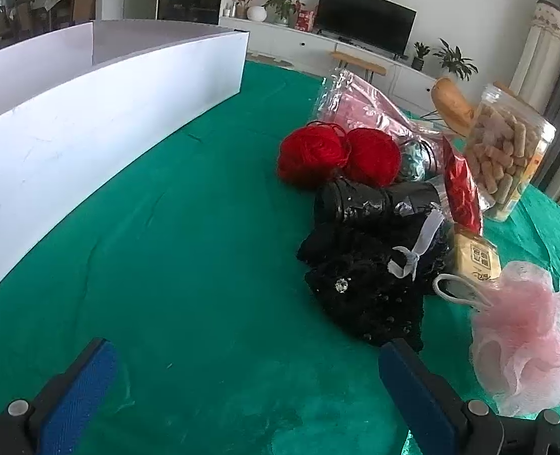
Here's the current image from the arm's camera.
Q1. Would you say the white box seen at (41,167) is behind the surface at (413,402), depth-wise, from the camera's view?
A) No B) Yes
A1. B

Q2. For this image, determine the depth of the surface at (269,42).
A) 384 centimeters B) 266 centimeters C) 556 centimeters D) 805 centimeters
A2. B

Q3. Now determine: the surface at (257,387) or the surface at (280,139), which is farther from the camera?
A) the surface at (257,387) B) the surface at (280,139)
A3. B

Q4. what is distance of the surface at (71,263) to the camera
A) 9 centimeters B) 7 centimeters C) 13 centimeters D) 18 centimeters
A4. D

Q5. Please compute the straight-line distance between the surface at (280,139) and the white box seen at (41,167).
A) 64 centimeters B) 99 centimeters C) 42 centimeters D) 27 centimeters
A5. D

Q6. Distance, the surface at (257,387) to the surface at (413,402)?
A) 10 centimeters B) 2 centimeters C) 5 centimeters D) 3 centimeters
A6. A

